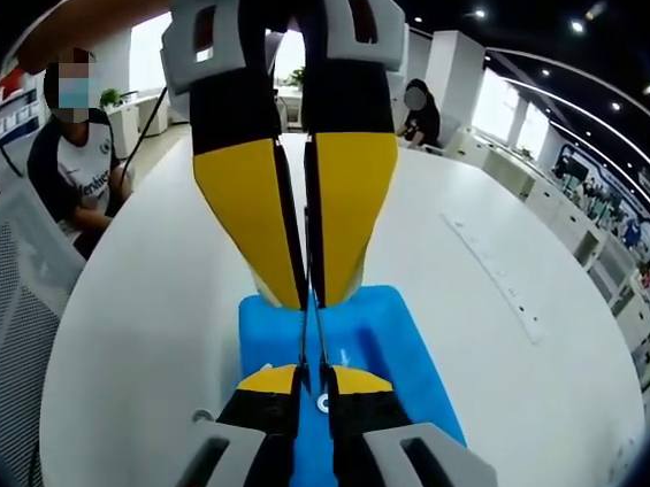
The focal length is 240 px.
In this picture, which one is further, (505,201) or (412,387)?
(505,201)

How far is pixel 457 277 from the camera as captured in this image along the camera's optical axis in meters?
0.29

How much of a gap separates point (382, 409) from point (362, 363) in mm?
127

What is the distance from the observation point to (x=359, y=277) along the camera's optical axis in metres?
0.07

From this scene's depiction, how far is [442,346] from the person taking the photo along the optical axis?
8.17 inches

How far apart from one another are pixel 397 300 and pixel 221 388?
0.498 feet

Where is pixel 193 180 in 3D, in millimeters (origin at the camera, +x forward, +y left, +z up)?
(386, 236, 117)

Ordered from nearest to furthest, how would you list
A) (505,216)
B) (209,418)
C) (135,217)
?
(209,418) → (135,217) → (505,216)

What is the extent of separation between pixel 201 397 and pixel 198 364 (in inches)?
1.13

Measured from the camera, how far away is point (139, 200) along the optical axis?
0.32m

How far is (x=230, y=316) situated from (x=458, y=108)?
450.4 centimetres

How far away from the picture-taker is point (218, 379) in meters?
0.15

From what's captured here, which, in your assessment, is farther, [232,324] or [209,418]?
[232,324]

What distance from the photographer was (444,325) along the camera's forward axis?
0.23 meters

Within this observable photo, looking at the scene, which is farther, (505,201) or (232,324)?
(505,201)

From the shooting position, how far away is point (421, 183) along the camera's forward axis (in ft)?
1.78

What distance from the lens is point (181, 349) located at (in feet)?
0.53

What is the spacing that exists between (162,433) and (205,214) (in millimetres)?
278

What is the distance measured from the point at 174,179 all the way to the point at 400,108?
2.45 meters

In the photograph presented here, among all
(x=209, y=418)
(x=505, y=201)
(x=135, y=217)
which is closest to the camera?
(x=209, y=418)

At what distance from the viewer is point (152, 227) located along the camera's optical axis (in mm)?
272

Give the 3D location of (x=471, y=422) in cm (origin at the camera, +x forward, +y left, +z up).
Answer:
(14.3, -13.3, -15.6)

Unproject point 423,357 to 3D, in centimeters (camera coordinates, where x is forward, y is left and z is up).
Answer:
(14.2, -6.8, -7.6)
